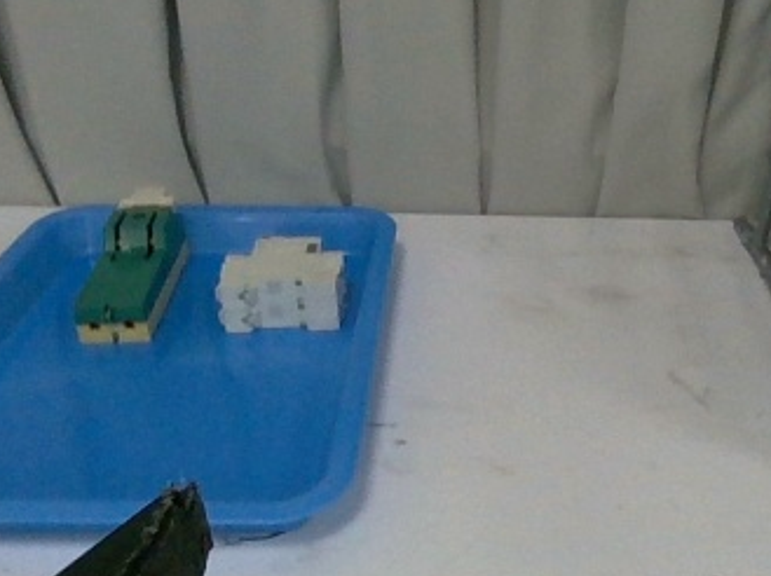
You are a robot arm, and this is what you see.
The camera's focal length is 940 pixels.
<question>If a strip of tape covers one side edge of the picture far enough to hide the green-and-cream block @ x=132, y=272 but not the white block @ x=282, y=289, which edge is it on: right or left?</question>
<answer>Left</answer>
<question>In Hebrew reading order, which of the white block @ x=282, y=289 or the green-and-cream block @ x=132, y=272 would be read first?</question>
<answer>The white block</answer>
